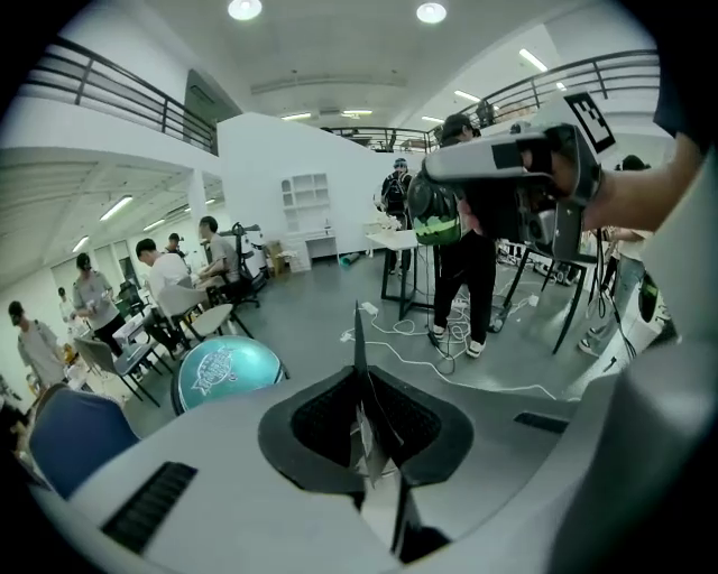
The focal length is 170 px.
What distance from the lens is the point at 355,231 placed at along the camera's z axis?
4.047m

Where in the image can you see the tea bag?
(369, 442)

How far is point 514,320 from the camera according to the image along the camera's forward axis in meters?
1.355

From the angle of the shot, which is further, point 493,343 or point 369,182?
point 369,182

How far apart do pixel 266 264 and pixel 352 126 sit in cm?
522.8

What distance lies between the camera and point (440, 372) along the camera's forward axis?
1.075 metres

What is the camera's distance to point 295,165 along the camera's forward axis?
316.3cm

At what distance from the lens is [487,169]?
0.462 ft

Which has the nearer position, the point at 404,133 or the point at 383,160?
the point at 383,160

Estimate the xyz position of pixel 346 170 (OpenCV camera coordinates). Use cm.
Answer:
(-30.2, -262.6, 350.0)

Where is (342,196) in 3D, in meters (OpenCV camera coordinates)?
(-0.382, -2.037, 3.682)

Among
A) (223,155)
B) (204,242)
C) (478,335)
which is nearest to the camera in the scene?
(478,335)

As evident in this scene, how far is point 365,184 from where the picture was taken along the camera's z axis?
374.4 cm

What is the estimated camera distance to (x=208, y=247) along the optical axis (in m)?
2.168

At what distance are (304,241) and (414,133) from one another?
18.539ft

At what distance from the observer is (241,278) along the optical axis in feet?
6.886

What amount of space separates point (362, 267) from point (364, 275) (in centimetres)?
42.4

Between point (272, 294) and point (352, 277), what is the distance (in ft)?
4.623
